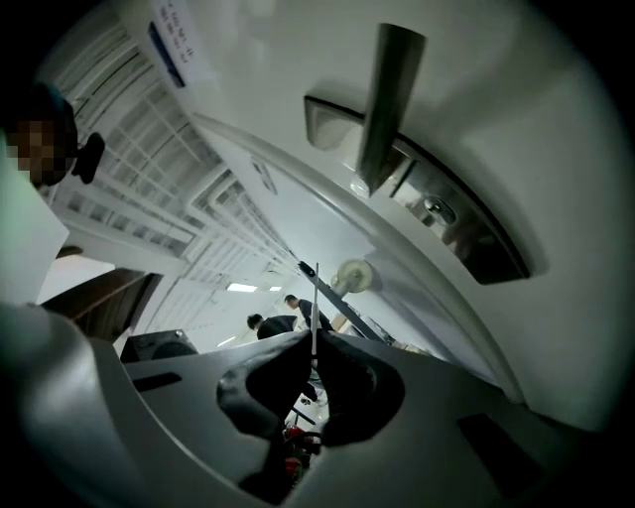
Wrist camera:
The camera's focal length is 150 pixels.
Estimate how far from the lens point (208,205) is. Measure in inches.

approximately 48.8 in

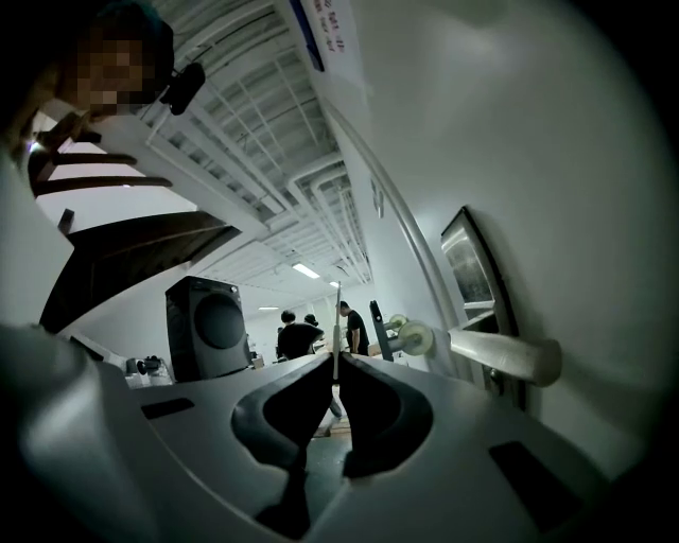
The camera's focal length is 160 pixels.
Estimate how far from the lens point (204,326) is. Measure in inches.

approximately 39.8 in

